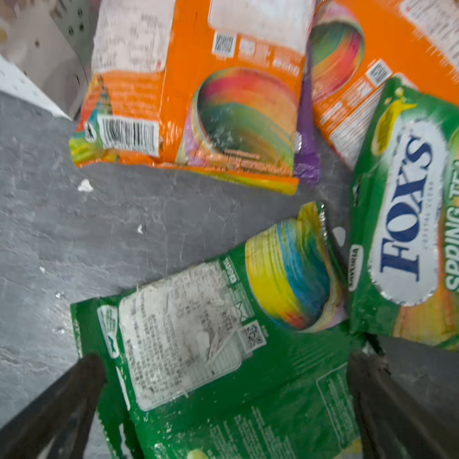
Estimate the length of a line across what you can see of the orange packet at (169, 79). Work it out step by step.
Actual size ~ 11.6 cm
Opposite edges: (93, 69), (300, 97)
Size in the image = sqrt((300 - 93)**2 + (97 - 69)**2) = 209 px
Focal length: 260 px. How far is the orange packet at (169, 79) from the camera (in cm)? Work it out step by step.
Depth = focal length * actual size / size in the image = 260 * 11.6 / 209 = 14.4 cm
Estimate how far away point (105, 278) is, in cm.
17.4
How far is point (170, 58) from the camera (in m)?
0.138
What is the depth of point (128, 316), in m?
0.151
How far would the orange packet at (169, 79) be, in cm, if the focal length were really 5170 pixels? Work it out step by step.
Depth = focal length * actual size / size in the image = 5170 * 11.6 / 209 = 286.9 cm
